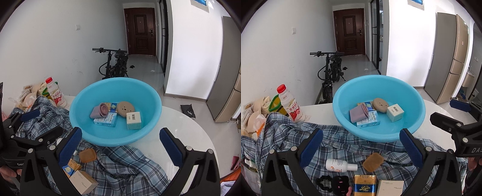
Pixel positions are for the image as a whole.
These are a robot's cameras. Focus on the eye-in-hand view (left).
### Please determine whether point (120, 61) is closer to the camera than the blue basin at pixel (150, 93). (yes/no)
No.

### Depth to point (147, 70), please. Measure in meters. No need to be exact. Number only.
2.41

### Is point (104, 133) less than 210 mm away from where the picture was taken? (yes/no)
No.

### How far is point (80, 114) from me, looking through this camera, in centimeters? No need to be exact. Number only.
31

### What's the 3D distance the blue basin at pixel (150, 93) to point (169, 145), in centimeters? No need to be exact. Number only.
26

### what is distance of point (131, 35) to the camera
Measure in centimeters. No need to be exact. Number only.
312

